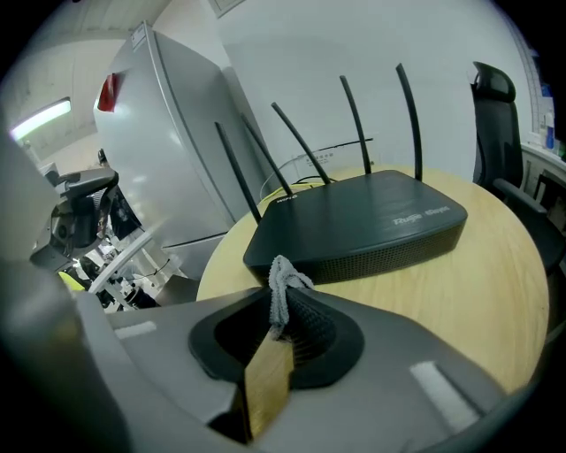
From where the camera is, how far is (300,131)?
1.380 ft

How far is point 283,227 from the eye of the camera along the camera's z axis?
0.157 metres

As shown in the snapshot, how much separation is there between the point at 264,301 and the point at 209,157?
0.417 m

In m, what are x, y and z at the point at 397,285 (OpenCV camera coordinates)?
(0.100, 0.054, 0.088)

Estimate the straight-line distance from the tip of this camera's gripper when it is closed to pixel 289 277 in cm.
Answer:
1.5

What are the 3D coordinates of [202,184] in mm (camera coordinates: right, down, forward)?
(-207, -100, 307)

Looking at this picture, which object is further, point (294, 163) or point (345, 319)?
point (294, 163)

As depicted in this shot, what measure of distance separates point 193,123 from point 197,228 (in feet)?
1.055

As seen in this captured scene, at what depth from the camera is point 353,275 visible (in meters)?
0.108

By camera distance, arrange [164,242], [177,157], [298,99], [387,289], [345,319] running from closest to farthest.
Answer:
[345,319] < [387,289] < [177,157] < [298,99] < [164,242]

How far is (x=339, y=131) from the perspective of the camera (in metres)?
0.380

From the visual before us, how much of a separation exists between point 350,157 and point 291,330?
485 millimetres

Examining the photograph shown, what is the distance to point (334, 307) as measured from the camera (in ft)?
0.221

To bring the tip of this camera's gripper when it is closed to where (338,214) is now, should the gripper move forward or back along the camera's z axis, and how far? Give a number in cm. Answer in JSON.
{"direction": "forward", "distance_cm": 3.2}

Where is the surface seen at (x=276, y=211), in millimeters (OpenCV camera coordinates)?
(-9, -17, 202)

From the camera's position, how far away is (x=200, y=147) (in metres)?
0.312

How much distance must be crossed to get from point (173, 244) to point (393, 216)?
67.6 centimetres

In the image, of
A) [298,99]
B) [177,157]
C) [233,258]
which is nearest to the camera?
[233,258]

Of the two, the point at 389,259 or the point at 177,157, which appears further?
the point at 177,157

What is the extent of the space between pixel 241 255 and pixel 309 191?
0.159 meters

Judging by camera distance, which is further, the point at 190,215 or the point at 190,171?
the point at 190,215

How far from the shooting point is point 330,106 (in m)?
0.339

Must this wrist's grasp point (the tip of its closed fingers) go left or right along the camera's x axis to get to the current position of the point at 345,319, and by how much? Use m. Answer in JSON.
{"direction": "right", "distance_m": 0.039}

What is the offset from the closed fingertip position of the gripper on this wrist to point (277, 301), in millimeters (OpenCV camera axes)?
(3, 10, -8)

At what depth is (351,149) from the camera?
1.244ft

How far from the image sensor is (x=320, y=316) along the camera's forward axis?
0.063 meters

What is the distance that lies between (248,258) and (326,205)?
0.369 ft
